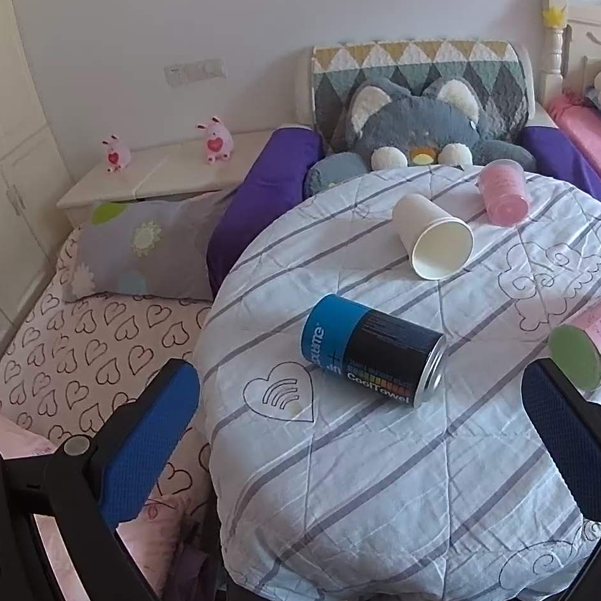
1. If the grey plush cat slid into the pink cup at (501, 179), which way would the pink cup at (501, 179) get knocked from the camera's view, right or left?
right
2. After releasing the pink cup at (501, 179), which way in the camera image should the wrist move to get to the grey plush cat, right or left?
left
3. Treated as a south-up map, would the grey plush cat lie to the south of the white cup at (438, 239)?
yes
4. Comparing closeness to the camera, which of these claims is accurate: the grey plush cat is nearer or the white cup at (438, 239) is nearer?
the white cup is nearer
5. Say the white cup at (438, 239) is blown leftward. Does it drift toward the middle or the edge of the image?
the middle
